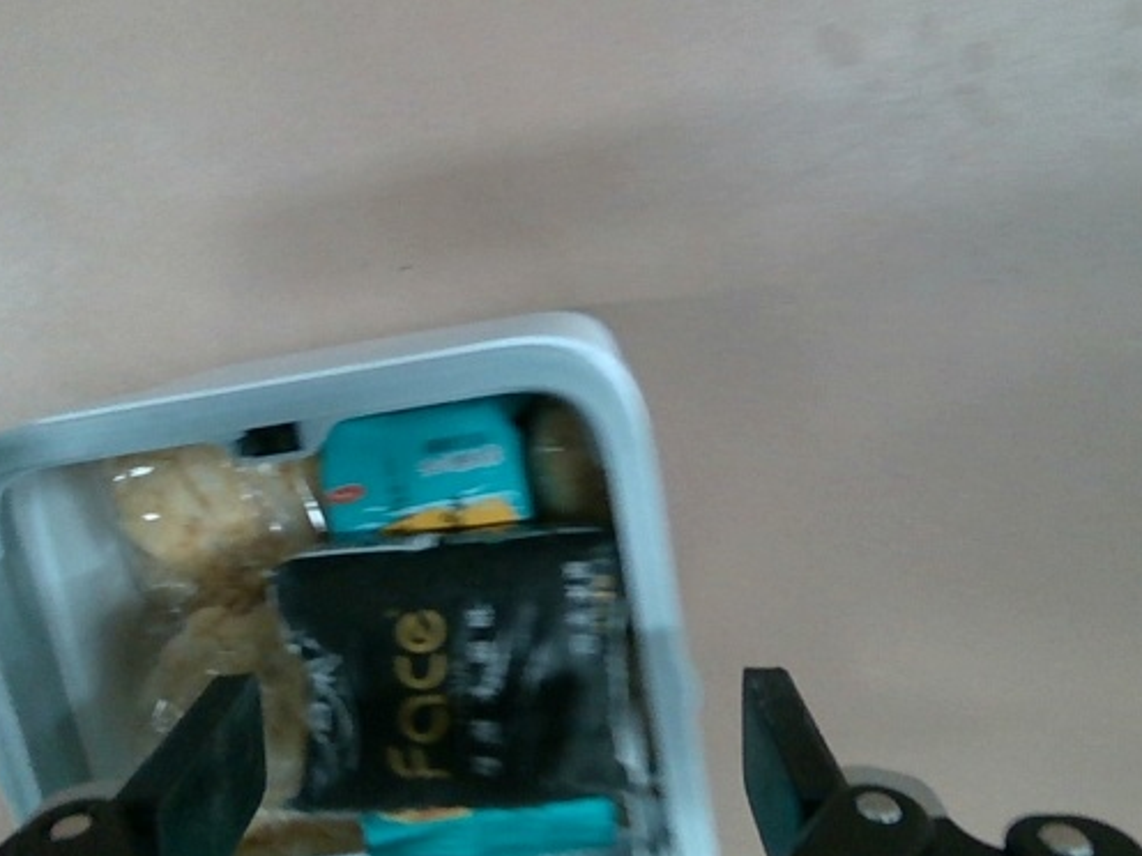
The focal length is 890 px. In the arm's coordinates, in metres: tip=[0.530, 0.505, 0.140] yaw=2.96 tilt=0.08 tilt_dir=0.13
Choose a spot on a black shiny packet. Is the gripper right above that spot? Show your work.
Black shiny packet: at (454, 677)
Spot straight below the gripper: (518, 637)
Gap right in the image ~ -0.014 m
Gap up in the image ~ -0.009 m
Image right, in the arm's axes = (cos(yaw), sin(yaw)) = (cos(2.96), sin(2.96)) = (-0.984, 0.181)
Image up, in the arm's axes = (-sin(yaw), cos(yaw)) = (-0.181, -0.984)
Move = gap right * image right + gap up * image up = -0.014 * (-0.984, 0.181) + (-0.009) * (-0.181, -0.984) = (0.015, 0.006) m
Goal = tip + move = (0.530, 0.505) + (0.015, 0.006) = (0.545, 0.511) m
Length of the move = sqrt(0.015**2 + 0.006**2) = 0.016 m
Lined up (within 0.02 m)? 0.016 < 0.02, so yes
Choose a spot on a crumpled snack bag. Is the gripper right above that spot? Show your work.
Crumpled snack bag: at (201, 560)
Spot straight below the gripper: (518, 637)
Gap right in the image ~ -0.083 m
Gap up in the image ~ 0.005 m
Image right, in the arm's axes = (cos(yaw), sin(yaw)) = (cos(2.96), sin(2.96)) = (-0.984, 0.181)
Image up, in the arm's axes = (-sin(yaw), cos(yaw)) = (-0.181, -0.984)
Move = gap right * image right + gap up * image up = -0.083 * (-0.984, 0.181) + 0.005 * (-0.181, -0.984) = (0.081, -0.020) m
Goal = tip + move = (0.530, 0.505) + (0.081, -0.020) = (0.611, 0.485) m
Length of the move = sqrt(0.081**2 + (-0.020)**2) = 0.083 m
Lined up (within 0.02 m)? 0.083 >= 0.02, so no
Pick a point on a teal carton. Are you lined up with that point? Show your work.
Teal carton: at (424, 470)
Spot straight below the gripper: (518, 637)
Gap right in the image ~ -0.025 m
Gap up in the image ~ 0.030 m
Image right, in the arm's axes = (cos(yaw), sin(yaw)) = (cos(2.96), sin(2.96)) = (-0.984, 0.181)
Image up, in the arm's axes = (-sin(yaw), cos(yaw)) = (-0.181, -0.984)
Move = gap right * image right + gap up * image up = -0.025 * (-0.984, 0.181) + 0.030 * (-0.181, -0.984) = (0.019, -0.034) m
Goal = tip + move = (0.530, 0.505) + (0.019, -0.034) = (0.549, 0.471) m
Length of the move = sqrt(0.019**2 + (-0.034)**2) = 0.039 m
Lined up (within 0.02 m)? 0.039 >= 0.02, so no
